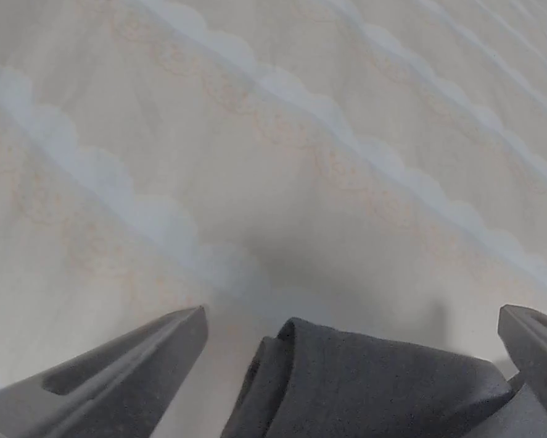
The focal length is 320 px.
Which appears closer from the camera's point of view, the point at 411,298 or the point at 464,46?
the point at 411,298

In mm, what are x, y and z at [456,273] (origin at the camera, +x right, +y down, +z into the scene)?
(81, 28, 132)

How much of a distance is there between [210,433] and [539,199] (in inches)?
8.34

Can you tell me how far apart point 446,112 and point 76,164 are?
182 millimetres

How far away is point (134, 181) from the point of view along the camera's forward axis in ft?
0.377

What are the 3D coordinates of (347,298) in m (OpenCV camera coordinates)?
(0.027, 0.031, 0.119)

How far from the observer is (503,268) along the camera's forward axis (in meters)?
0.138

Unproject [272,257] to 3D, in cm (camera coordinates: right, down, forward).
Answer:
(-0.1, 1.4, 11.8)

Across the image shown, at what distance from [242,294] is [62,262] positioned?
0.202 ft

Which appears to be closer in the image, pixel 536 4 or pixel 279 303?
pixel 279 303

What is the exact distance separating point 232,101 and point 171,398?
0.109 meters

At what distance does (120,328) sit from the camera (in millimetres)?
102

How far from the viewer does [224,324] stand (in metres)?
0.109

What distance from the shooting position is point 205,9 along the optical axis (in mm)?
141

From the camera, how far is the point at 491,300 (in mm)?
132

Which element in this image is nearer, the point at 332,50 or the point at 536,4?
the point at 332,50

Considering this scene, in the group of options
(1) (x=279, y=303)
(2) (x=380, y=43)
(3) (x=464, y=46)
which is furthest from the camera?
(3) (x=464, y=46)

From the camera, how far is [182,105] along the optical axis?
0.126 metres

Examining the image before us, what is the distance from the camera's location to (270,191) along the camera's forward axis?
125 mm

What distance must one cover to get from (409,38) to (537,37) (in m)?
0.214

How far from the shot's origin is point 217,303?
0.110m

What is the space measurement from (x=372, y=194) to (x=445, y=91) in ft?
0.307

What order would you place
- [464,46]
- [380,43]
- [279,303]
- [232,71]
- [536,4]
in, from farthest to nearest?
[536,4], [464,46], [380,43], [232,71], [279,303]
